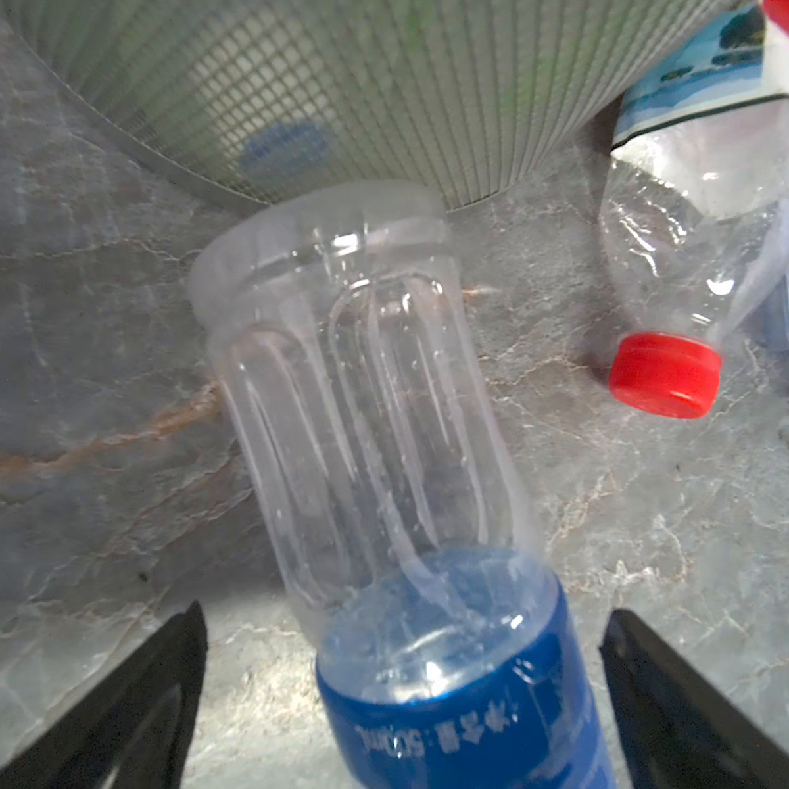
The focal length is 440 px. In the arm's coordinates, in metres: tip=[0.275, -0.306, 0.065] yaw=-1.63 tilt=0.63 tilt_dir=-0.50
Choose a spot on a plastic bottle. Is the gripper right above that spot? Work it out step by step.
Plastic bottle: pixel (728, 127)
Going straight down, the gripper lands at: (389, 645)
Gap right in the image ≈ 0.110 m
Gap up in the image ≈ 0.131 m
Image right, in the arm's axes = (cos(yaw), sin(yaw)) = (cos(-1.63), sin(-1.63)) = (-0.059, -0.998)
Image up, in the arm's axes = (-sin(yaw), cos(yaw)) = (0.998, -0.059)
Move = gap right × image right + gap up × image up = 0.110 × (-0.059, -0.998) + 0.131 × (0.998, -0.059) = (0.124, -0.118) m
Goal = tip + move = (0.275, -0.306) + (0.124, -0.118) = (0.399, -0.424) m
Length of the move = √(0.124² + (-0.118)²) = 0.171 m
Lined up (within 0.02 m)? 0.171 ≥ 0.02, so no
